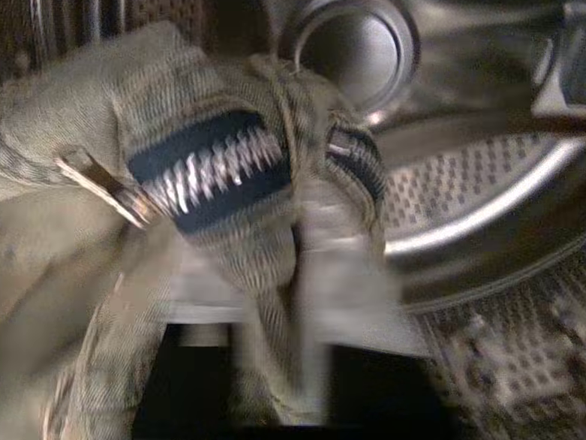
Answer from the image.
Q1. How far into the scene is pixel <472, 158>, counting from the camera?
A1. 46.2 centimetres.

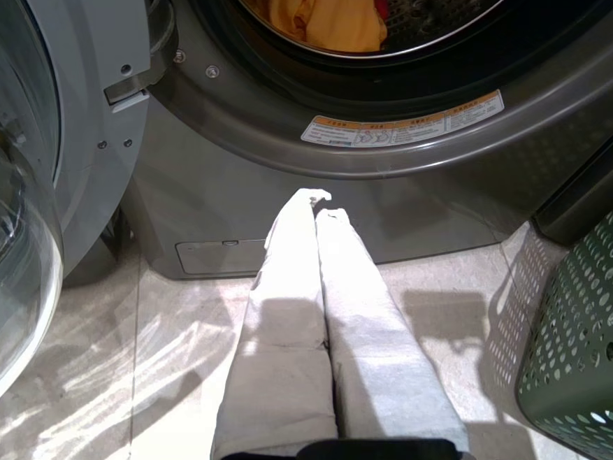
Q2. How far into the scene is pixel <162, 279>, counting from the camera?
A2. 75.0 centimetres.

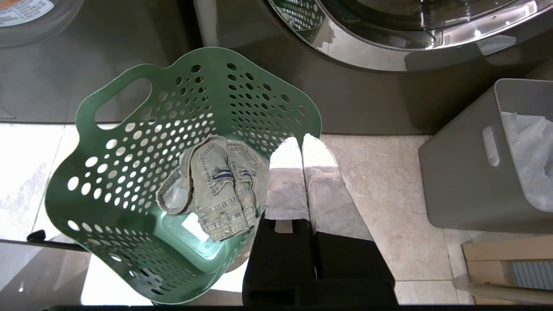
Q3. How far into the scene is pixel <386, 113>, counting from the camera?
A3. 66.8 centimetres.

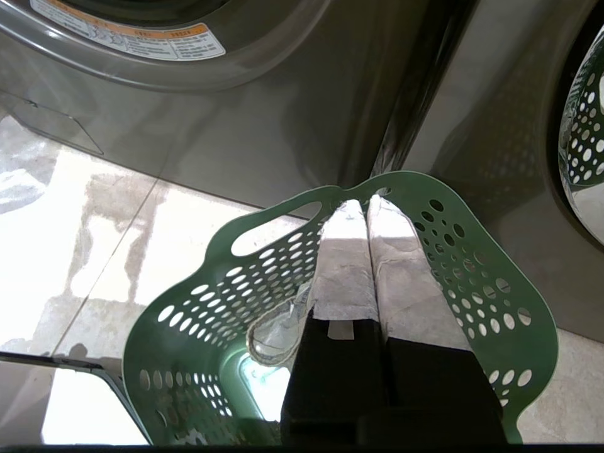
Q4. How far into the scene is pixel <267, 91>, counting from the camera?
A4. 44.4 centimetres.

